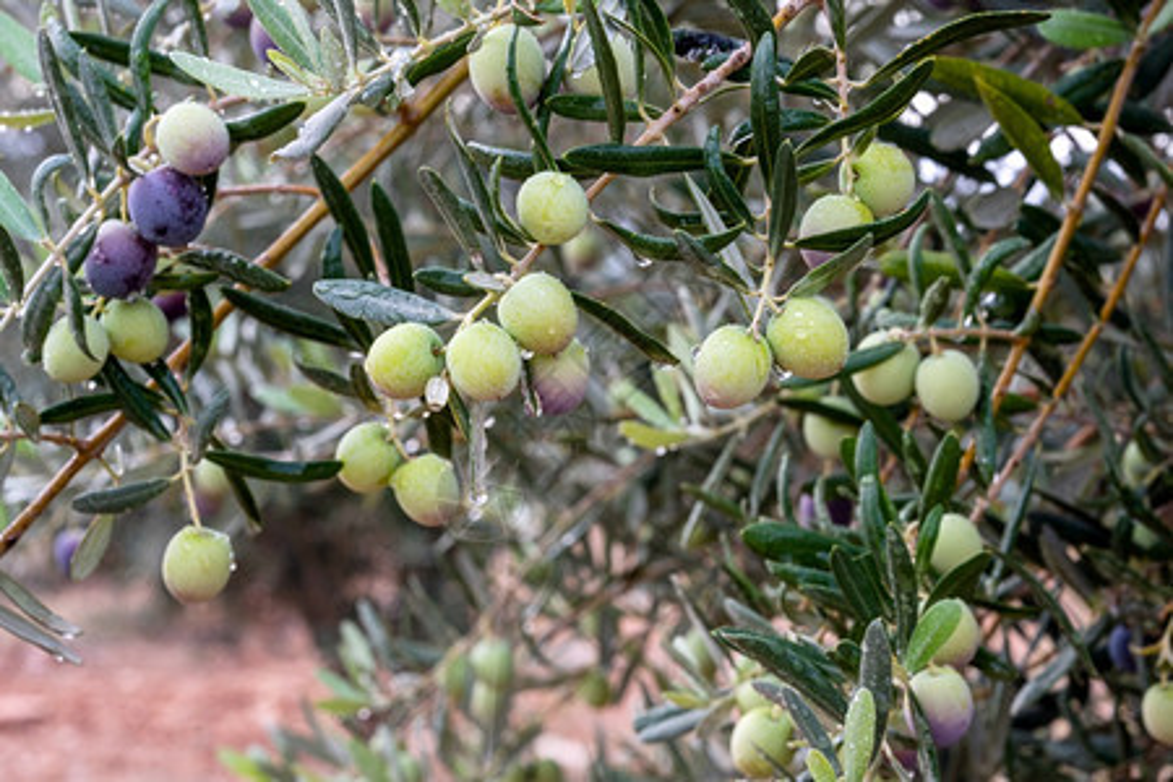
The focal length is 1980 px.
**Question:** What is the true 3D distance from the narrow green leaf near (957, 35) to the unripe green olive near (499, 66) in mm?
**Answer:** ~107 mm

**Question:** So how far away from us is the purple olive near (168, 207) in this picture in mm?
**Answer:** ~472 mm

**Question:** Looking at this photo, what's the depth of the olive cluster near (139, 248) in mm?
**Answer:** ~482 mm

**Question:** Could you estimate how far the unripe green olive near (499, 66) is from the camera in mm?
**Answer:** ~463 mm

